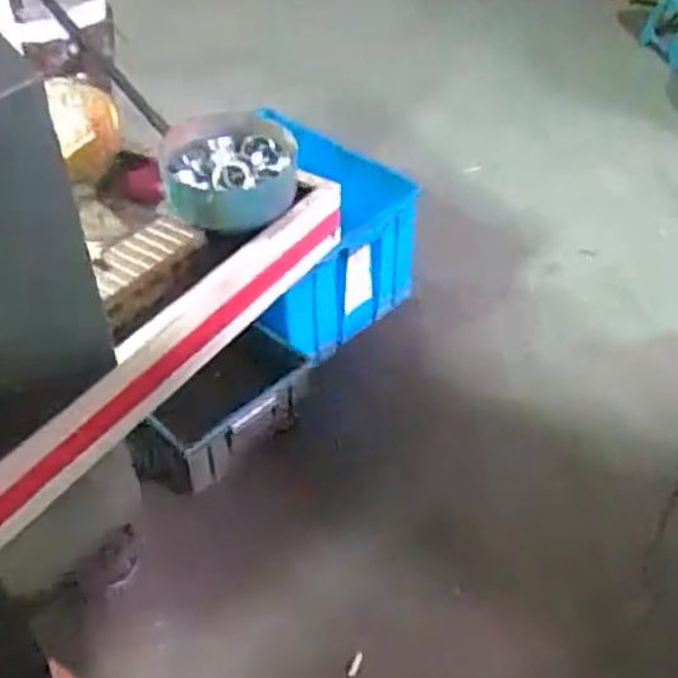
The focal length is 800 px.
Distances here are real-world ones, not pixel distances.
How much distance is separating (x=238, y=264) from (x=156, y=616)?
0.859 meters

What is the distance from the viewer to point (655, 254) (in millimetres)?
2130

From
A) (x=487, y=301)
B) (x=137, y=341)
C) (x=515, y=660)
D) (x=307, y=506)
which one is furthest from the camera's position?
(x=487, y=301)

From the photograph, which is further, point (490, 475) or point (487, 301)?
point (487, 301)

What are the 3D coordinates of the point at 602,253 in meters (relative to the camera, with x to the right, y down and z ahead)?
(0.724, -0.235, 2.159)

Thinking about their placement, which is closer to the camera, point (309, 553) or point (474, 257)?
point (309, 553)

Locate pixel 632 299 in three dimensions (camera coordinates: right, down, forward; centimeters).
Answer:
(77.7, -10.4, 207.7)

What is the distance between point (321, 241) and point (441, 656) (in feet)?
2.851

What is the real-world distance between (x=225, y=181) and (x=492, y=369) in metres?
1.099

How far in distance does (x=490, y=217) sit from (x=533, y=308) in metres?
0.305

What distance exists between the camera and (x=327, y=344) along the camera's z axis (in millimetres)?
1974

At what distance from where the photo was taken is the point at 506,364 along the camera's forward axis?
202.9 cm

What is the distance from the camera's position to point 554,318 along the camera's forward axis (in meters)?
2.081

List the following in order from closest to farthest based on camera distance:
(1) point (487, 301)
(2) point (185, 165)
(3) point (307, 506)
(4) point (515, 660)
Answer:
(2) point (185, 165) < (4) point (515, 660) < (3) point (307, 506) < (1) point (487, 301)

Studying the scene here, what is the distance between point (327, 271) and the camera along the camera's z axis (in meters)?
1.819

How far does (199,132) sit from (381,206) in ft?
2.089

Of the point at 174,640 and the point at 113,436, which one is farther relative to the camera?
the point at 174,640

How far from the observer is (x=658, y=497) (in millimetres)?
1725

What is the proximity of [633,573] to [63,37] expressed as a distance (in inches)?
78.74

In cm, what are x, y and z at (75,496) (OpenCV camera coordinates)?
(-47.8, 28.5, 150.1)

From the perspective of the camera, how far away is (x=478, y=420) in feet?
6.359

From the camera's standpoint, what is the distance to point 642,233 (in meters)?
2.172

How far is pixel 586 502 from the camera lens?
69.16 inches
